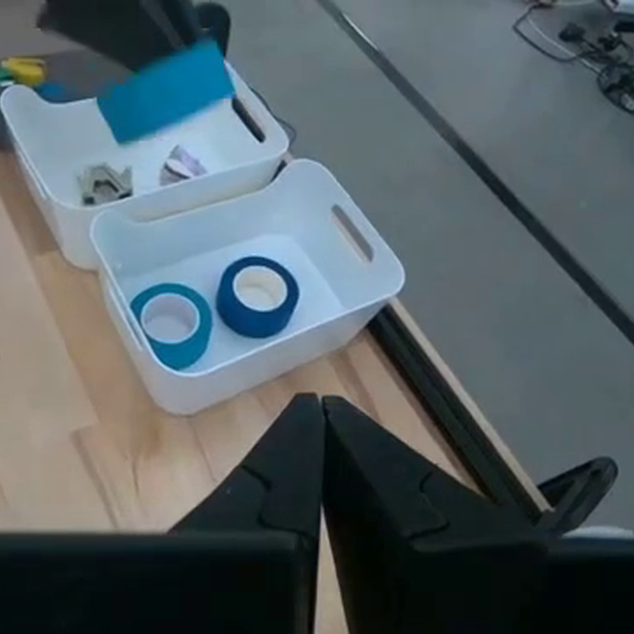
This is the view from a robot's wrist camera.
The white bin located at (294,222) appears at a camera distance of 19.3 inches.
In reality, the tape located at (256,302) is 2.3 inches wide.
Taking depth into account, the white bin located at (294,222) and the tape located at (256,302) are 3.5 inches apart.
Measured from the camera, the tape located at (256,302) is 17.5 inches away.
